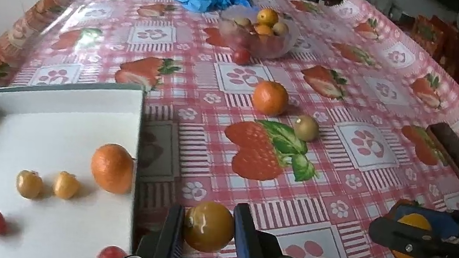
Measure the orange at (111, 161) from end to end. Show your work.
Real size ≈ 3.5 cm
Endpoints: (110, 192), (113, 144)
Apparent size = √((113 − 110)² + (192 − 144)²) = 48 px
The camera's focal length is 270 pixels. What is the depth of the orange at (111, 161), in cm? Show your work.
Depth = focal length × real size / apparent size = 270 × 3.5 / 48 = 19.7 cm
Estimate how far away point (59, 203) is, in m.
0.188
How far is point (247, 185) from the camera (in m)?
0.227
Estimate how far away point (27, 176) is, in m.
0.175
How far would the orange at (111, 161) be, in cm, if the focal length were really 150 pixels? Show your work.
Depth = focal length × real size / apparent size = 150 × 3.5 / 48 = 10.9 cm
